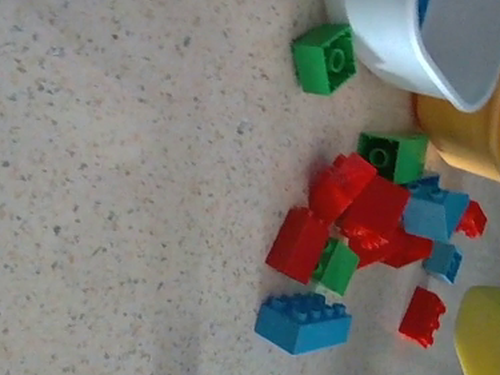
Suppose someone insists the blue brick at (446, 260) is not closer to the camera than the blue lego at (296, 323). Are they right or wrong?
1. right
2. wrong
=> 1.
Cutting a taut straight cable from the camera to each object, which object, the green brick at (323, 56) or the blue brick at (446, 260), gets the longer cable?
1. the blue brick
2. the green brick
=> 1.
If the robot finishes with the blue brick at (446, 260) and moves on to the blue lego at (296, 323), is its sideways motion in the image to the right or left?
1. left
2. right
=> 1.
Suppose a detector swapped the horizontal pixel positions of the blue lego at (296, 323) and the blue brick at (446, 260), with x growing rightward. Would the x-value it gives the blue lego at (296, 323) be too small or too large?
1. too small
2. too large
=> 2.
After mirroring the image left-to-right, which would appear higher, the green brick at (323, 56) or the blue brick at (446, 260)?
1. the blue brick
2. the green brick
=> 2.
